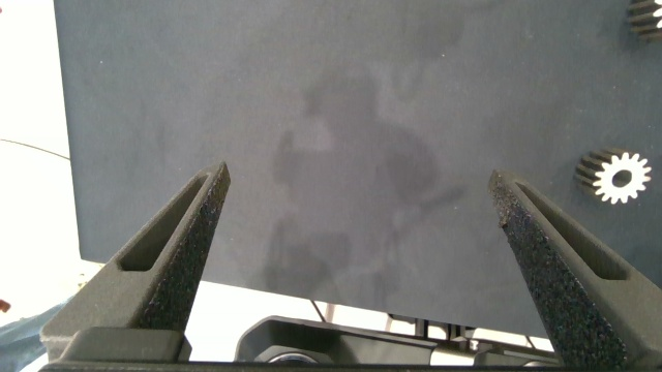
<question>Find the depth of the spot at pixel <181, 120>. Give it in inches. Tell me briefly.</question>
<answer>Depth: 11.7 inches.</answer>
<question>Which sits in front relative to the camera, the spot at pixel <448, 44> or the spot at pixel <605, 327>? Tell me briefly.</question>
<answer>That's the spot at pixel <605, 327>.</answer>
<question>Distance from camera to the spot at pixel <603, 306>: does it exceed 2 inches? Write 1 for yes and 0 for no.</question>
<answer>1</answer>
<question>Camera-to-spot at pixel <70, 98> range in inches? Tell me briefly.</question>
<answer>Close to 11.7 inches.</answer>
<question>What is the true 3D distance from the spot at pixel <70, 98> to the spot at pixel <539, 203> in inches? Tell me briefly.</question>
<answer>Best guess: 14.3 inches.</answer>
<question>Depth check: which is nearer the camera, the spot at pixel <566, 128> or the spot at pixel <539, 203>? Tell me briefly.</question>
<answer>Closer: the spot at pixel <539, 203></answer>
